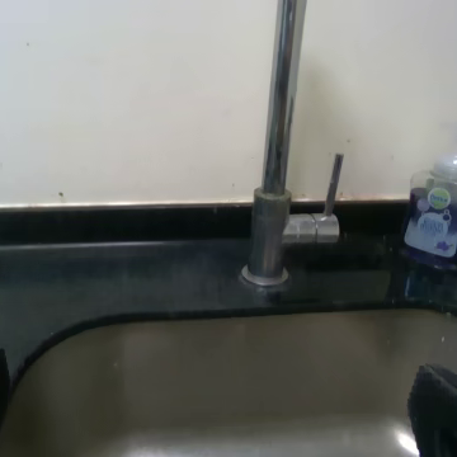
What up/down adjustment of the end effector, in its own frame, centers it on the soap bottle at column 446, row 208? Down: 119 mm
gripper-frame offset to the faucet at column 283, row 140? Right: 63 mm, then down: 33 mm, then forward: 306 mm
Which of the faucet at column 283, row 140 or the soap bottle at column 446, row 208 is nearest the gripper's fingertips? The faucet
